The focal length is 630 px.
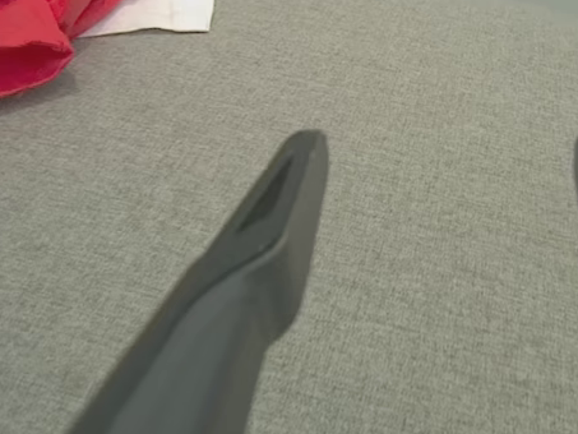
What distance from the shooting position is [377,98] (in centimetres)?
29.7

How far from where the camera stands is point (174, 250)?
23.7 centimetres

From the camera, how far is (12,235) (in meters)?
0.24

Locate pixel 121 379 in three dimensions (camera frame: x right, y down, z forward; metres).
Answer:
(-0.016, 0.016, 0.071)

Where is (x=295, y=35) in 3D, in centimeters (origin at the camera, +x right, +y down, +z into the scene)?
(0.3, -9.9, 33.9)

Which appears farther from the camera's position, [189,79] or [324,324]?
[189,79]

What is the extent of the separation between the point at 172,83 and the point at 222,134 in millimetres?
47

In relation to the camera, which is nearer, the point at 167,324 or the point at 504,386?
the point at 167,324

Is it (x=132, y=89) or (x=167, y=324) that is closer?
(x=167, y=324)

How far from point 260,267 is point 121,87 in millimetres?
241

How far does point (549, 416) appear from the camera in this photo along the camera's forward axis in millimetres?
191

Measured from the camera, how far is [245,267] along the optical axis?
3.21 inches

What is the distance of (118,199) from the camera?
0.25 m

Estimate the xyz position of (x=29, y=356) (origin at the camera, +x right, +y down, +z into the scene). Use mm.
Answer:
(-75, 40, 214)

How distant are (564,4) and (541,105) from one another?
45.7cm

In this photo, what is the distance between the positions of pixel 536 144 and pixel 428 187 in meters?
0.06

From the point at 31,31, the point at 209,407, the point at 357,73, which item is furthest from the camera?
the point at 357,73

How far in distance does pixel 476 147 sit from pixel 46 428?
18.7 centimetres

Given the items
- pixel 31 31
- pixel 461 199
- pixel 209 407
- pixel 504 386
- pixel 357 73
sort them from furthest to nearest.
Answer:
pixel 357 73
pixel 31 31
pixel 461 199
pixel 504 386
pixel 209 407

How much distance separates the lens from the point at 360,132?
27.9 cm

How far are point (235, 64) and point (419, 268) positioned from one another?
5.88 inches

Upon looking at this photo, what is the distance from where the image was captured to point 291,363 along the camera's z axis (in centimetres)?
20.7

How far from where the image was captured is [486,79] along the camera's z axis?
312 millimetres
